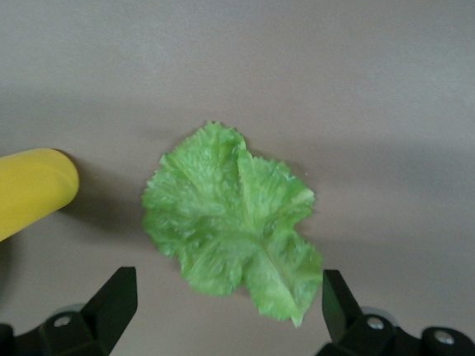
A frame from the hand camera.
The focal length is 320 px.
Operator: How far are the tips of the gripper jaws from the crinkly green lettuce leaf? (in centimetres)
Robot: 7.2 cm
